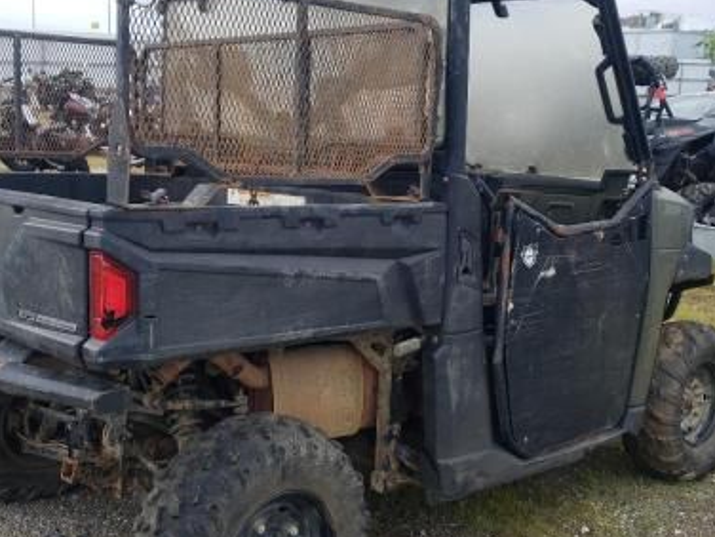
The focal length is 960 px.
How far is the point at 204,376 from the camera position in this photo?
117 inches

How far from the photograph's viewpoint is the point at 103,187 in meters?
4.12

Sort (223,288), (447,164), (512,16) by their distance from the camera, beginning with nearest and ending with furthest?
(223,288) < (447,164) < (512,16)

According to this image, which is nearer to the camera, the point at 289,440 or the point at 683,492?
the point at 289,440

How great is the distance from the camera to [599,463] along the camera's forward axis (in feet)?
15.1

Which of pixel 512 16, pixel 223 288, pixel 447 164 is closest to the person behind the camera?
pixel 223 288

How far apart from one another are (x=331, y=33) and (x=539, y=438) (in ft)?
5.47

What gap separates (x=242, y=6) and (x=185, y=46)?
8.6 inches

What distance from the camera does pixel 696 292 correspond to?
868 cm

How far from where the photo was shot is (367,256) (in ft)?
9.61

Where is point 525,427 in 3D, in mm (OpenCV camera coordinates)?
(617, 583, 3497)

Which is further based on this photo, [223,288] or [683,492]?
[683,492]

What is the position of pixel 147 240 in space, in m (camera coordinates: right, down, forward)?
(-0.53, -0.07, 2.41)

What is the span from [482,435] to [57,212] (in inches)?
66.7

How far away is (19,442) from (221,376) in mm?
1265

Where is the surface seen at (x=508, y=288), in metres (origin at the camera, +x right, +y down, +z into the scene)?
(0.52, 0.07, 3.31)

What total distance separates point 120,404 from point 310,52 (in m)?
1.21

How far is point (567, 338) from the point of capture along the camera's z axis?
3.58 meters

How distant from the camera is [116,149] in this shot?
93.8 inches

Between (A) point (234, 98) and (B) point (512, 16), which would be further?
(B) point (512, 16)

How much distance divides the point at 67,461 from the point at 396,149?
1.42m

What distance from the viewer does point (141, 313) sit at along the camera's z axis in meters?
2.39

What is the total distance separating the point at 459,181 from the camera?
124 inches
